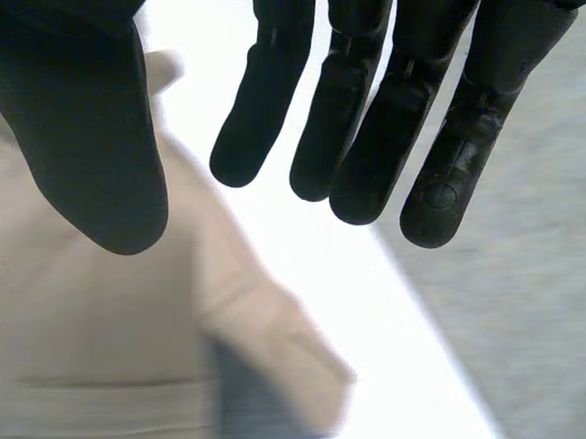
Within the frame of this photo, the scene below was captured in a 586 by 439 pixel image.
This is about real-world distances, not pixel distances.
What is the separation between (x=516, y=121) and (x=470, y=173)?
1.994 feet

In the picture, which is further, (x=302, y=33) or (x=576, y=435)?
(x=576, y=435)

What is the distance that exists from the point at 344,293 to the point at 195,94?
33.2cm

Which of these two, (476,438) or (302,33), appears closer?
(302,33)

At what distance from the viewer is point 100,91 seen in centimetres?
6.7

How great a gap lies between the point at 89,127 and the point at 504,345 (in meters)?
0.59

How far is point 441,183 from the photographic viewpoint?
112 mm

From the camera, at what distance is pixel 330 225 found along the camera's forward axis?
0.63m

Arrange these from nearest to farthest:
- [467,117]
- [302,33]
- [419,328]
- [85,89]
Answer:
[85,89], [467,117], [302,33], [419,328]

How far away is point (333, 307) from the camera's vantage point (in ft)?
1.61

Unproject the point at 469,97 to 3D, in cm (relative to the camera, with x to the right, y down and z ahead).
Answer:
(4.6, -3.2, 11.6)

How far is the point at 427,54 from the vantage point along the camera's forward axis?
12.1 centimetres

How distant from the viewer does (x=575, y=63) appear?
2.003 feet

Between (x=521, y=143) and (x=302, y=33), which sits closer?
(x=302, y=33)

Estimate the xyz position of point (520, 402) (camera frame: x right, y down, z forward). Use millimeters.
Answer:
(272, 219, 517)

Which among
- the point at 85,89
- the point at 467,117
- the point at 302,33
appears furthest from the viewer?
the point at 302,33

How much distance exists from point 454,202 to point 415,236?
1.3cm

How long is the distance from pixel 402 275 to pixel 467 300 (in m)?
0.11

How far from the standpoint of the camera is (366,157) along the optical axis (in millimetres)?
124

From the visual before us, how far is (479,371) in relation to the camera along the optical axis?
1.830ft

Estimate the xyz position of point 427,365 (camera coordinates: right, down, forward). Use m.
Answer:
(0.163, 0.177, 0.529)

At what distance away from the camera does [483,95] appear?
115 mm

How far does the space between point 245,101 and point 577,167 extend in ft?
1.84
